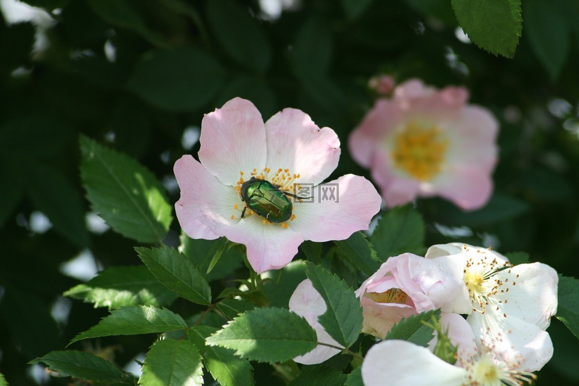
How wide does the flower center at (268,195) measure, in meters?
0.020 meters
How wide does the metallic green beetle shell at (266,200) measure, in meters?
0.010 meters
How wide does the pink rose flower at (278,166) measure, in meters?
0.061 meters
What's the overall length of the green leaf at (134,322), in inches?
1.2 inches, roughly.
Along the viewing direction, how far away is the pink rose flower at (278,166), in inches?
That's 11.1 inches.
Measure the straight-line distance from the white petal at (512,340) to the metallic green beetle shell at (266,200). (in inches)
Looks like 3.1 inches.
